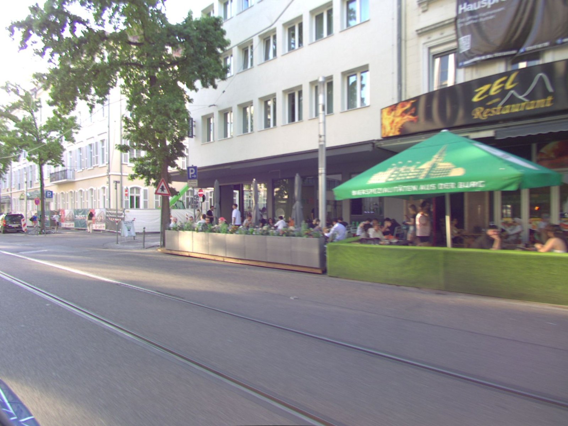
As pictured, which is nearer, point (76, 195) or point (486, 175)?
point (486, 175)

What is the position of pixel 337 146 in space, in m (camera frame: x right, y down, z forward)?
(2.23, -2.74, 14.92)

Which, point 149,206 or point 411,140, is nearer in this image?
point 411,140

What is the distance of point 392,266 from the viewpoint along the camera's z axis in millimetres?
7803

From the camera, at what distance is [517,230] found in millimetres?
10329

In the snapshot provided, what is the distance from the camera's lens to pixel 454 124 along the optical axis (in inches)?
389

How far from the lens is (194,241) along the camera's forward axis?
1281 cm

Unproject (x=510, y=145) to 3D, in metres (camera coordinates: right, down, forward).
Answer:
(6.98, -2.02, 11.03)

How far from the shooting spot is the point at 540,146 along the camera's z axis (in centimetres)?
1057

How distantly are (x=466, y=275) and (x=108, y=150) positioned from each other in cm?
3029

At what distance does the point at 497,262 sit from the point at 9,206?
6465 cm

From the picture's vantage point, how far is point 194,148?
71.4 ft

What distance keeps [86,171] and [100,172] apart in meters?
3.21

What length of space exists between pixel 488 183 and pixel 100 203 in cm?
3205

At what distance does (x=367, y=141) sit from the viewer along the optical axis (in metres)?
14.0

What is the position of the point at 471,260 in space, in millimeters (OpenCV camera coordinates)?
(3539, 878, 6740)

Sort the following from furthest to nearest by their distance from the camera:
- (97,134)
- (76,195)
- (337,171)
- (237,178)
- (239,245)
(76,195) → (97,134) → (237,178) → (337,171) → (239,245)

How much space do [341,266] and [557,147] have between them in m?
7.40

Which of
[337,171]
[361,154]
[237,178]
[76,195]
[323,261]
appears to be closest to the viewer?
[323,261]

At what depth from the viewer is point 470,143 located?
7500 mm

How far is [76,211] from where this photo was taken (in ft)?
109

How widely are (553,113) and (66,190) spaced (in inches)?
1604

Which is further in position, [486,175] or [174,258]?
[174,258]
